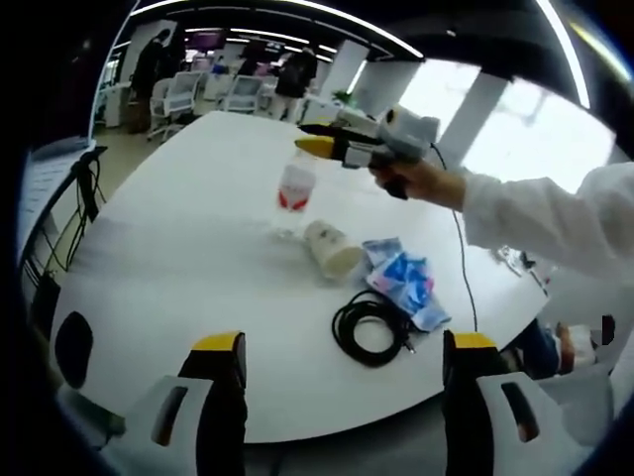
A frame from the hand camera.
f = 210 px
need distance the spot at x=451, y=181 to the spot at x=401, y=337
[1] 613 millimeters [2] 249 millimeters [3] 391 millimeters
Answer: 2
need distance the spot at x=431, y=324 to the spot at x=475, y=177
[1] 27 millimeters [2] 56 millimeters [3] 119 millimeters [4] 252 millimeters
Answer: 4
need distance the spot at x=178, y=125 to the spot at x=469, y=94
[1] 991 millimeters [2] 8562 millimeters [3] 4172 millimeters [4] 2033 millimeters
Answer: 3
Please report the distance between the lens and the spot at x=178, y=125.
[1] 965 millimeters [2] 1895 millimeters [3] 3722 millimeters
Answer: 2
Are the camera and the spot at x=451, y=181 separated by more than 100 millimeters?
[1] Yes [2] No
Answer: 1
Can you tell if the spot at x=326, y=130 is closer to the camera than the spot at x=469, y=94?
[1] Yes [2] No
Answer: 1
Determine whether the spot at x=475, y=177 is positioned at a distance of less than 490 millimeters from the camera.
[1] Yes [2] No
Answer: 1
